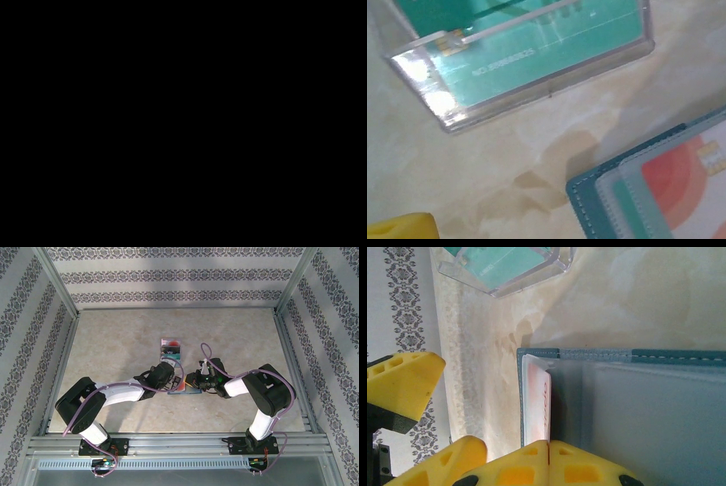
does the red-and-white credit card at pixel (723,184) fall within 4 centimeters of gripper tips
Answer yes or no.
No
